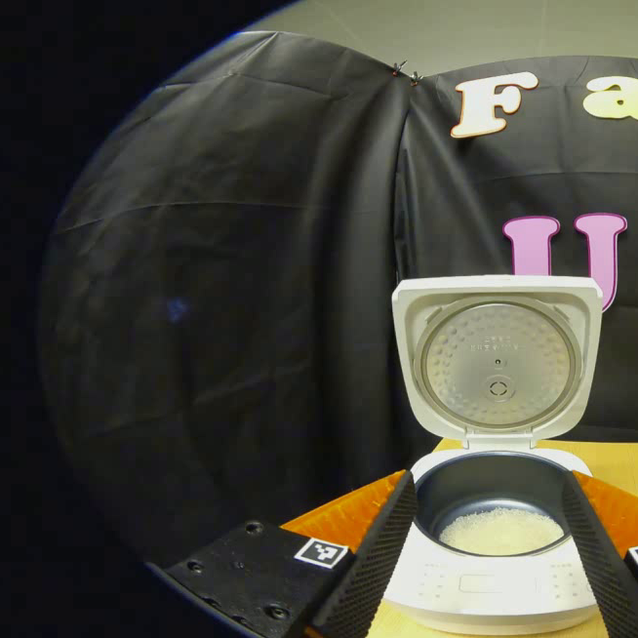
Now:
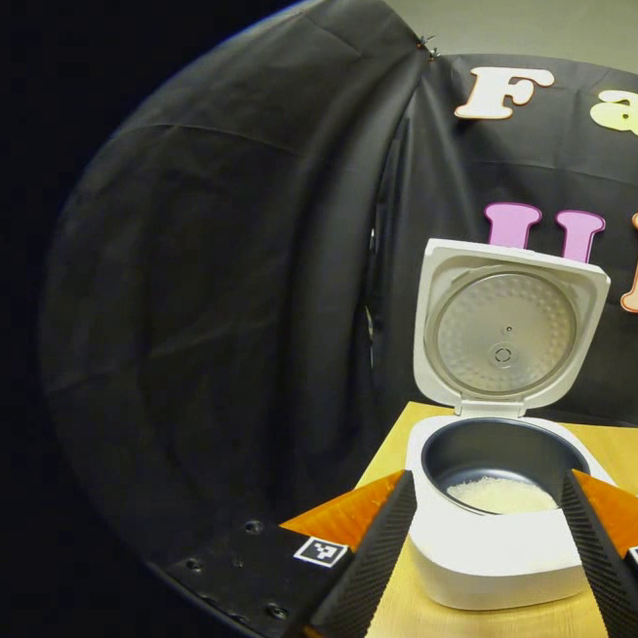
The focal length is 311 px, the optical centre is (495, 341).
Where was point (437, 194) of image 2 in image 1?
[451, 221]
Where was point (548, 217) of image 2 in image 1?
[567, 225]
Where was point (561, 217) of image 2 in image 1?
[580, 223]
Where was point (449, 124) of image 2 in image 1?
[449, 146]
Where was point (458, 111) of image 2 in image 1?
[453, 132]
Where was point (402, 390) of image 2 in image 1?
hidden
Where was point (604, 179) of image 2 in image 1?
[616, 174]
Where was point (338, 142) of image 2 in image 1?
[338, 189]
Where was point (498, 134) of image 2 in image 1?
[498, 147]
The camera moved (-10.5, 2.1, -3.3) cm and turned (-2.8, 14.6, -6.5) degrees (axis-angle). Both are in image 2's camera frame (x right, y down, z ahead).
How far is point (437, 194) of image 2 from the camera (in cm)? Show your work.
Match in image 1: (451, 221)
Lens distortion: too large to triangulate
Depth by eye: about 72.5 cm
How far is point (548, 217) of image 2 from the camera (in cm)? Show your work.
Match in image 1: (567, 225)
Lens distortion: too large to triangulate
Depth by eye: about 72.6 cm
